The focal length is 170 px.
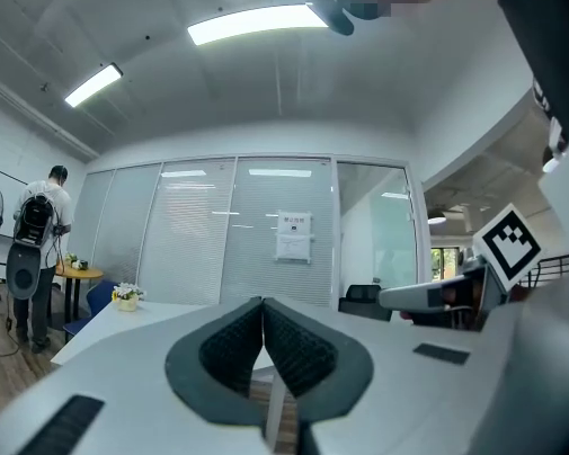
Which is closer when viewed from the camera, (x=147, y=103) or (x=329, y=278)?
(x=329, y=278)

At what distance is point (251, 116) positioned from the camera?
219.8cm

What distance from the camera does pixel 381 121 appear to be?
2069mm

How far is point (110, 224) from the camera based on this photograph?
213.8 centimetres

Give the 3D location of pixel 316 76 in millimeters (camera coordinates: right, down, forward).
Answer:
(562, -2310, 2062)

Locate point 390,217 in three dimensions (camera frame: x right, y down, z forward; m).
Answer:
(1.301, -0.099, 1.960)

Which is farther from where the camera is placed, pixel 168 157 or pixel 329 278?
pixel 168 157

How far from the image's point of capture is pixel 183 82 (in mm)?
2095

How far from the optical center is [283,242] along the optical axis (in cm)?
183.7

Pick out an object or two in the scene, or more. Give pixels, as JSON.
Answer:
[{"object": "glass partition", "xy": [238, 243]}]

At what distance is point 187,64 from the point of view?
1.792m

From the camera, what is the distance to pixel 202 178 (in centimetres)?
206.5

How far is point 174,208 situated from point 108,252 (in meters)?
1.674

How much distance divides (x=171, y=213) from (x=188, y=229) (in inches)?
15.63

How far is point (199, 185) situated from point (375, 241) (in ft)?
7.631

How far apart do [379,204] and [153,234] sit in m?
3.026

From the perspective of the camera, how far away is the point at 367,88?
2.177 meters
